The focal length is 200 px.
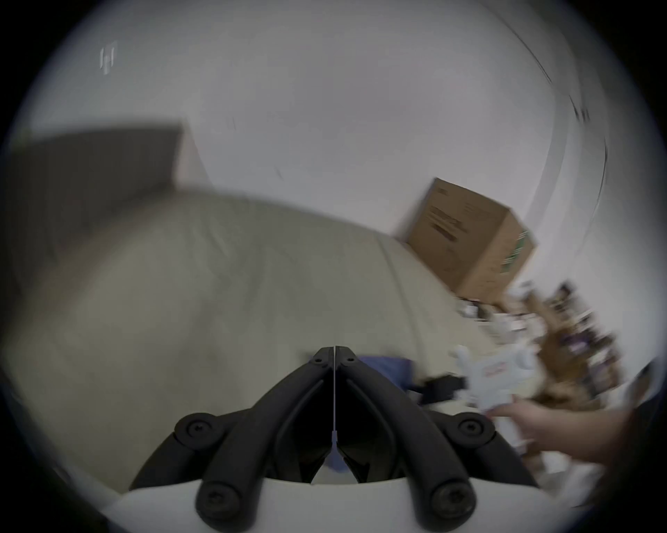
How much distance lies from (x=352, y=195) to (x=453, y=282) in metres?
0.731

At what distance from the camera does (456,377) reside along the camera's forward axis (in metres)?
0.260

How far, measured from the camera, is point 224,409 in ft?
0.605

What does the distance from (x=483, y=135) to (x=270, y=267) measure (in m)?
1.641

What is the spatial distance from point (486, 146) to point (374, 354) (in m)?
1.635

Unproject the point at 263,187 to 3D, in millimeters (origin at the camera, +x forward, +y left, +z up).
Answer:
(970, 379, 430)

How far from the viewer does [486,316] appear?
0.777 meters

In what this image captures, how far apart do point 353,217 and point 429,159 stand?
62.7 cm

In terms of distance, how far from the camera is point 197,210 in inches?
24.13

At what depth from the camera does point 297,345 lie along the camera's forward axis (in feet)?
1.063

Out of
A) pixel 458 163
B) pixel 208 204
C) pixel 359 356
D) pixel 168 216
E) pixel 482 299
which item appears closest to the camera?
pixel 359 356

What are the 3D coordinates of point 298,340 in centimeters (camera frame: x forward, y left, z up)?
(33.2, 6.3, -13.1)

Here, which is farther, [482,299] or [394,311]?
[482,299]

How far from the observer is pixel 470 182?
3.790ft

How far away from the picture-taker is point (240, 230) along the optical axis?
23.33 inches

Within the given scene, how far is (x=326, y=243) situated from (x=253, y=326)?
490 mm

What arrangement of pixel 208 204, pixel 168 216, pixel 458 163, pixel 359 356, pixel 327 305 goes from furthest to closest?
pixel 458 163, pixel 208 204, pixel 168 216, pixel 327 305, pixel 359 356

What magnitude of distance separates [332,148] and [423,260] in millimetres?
826

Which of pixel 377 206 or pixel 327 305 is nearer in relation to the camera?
pixel 327 305

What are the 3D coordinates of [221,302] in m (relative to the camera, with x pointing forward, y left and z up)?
(0.331, 0.211, -0.067)

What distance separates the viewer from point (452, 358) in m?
0.442

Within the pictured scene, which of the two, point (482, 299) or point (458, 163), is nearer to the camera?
point (482, 299)

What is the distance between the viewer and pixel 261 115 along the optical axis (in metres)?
0.756
